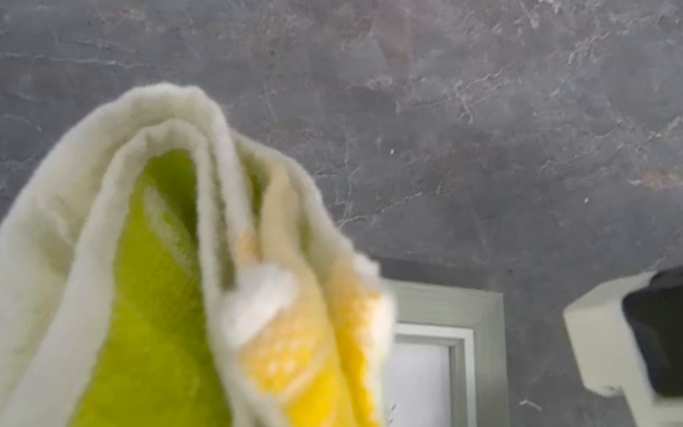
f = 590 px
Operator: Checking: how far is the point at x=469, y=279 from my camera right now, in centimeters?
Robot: about 30.3 centimeters
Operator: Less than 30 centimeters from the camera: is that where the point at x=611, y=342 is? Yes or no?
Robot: yes
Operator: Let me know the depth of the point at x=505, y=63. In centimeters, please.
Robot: about 34.8 centimeters
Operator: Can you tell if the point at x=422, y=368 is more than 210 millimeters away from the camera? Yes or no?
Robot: yes
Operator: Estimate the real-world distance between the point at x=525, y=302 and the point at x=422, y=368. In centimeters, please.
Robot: about 7.9 centimeters
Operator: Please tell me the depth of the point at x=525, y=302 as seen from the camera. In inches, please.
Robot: about 12.5 inches
